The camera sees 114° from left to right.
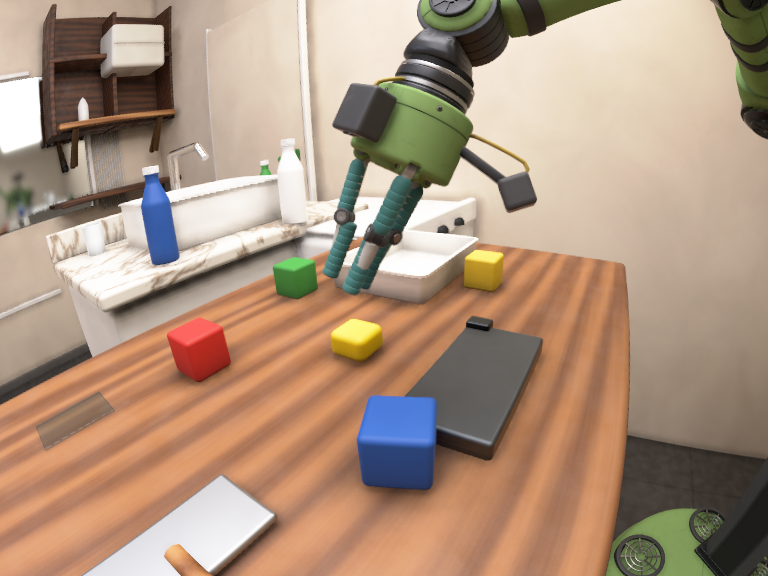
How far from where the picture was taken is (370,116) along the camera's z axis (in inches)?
9.18

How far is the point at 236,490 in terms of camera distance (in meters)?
0.229

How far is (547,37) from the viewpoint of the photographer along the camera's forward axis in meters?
1.007

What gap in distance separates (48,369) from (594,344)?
2.924 metres

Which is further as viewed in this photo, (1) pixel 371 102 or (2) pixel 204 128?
(2) pixel 204 128

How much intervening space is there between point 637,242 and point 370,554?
126.9cm

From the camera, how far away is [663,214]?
39.69 inches

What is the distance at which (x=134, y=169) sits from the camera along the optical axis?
2.279 metres

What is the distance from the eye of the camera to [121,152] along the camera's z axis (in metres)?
2.160

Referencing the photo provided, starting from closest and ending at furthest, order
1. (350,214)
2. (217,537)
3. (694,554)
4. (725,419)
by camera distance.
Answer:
(217,537) → (350,214) → (694,554) → (725,419)

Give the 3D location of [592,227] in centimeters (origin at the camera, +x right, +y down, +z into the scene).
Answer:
(69.9, -20.3, 116.1)

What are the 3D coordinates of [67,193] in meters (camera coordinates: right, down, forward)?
(-2.056, -0.614, 1.876)

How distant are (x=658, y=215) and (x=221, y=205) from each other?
131.8cm

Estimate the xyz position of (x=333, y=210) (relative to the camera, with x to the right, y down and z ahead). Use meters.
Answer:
(-0.163, -0.251, 1.231)

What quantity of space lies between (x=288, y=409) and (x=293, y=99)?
156.8cm

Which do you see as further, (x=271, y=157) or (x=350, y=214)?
(x=271, y=157)

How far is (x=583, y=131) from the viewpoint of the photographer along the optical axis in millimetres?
1068

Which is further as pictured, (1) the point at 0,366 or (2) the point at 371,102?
(1) the point at 0,366

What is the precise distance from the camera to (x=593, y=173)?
1.099 meters

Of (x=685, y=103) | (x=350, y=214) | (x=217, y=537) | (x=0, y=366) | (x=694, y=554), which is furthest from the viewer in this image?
(x=0, y=366)

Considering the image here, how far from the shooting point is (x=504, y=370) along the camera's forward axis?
344mm

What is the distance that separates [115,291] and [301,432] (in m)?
0.582

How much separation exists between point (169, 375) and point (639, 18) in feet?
4.819
